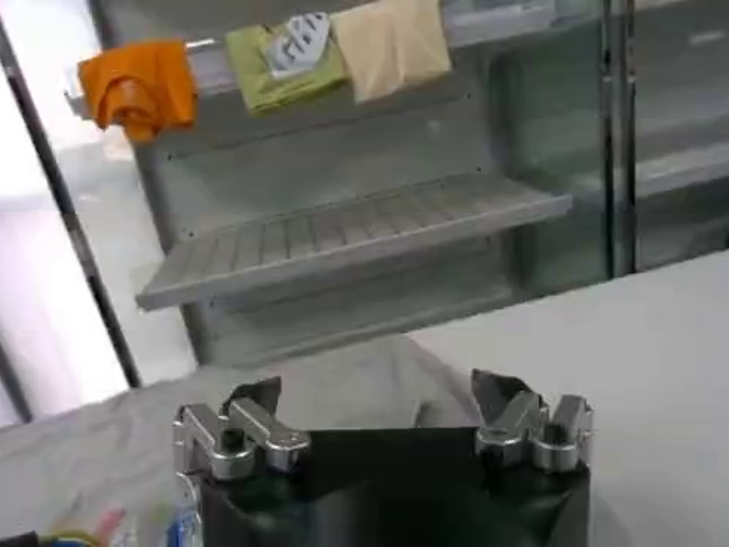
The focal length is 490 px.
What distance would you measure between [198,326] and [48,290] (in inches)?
22.93

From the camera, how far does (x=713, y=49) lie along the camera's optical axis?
1375 mm

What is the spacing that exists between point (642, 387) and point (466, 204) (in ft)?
2.73

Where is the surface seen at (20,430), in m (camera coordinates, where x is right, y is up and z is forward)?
(-0.305, -0.138, 0.429)

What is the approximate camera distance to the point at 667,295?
441 mm

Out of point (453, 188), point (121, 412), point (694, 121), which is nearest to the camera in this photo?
point (121, 412)

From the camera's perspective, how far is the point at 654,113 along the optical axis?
1401 millimetres

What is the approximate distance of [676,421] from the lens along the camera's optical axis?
0.966 feet

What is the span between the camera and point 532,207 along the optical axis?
3.402 feet

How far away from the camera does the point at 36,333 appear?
1.58 meters

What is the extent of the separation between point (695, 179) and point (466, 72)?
60.2 cm

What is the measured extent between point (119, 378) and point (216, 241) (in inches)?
30.56

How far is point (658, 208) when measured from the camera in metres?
1.46

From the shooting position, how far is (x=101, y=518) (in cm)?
30.9

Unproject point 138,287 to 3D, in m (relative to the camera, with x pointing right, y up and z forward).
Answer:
(-0.457, -0.029, 0.994)

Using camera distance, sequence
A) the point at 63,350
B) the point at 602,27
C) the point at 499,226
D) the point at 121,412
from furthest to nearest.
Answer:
the point at 63,350, the point at 499,226, the point at 602,27, the point at 121,412

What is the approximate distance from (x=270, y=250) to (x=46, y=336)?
3.333ft

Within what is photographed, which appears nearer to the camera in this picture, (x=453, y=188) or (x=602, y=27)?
(x=602, y=27)

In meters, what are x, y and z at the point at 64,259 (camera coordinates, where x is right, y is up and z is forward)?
(-0.932, 0.043, 1.523)

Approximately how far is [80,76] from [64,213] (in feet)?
0.81

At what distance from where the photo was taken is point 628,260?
98.5 centimetres

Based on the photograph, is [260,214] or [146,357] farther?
[260,214]

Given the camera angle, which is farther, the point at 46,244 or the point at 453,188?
the point at 46,244
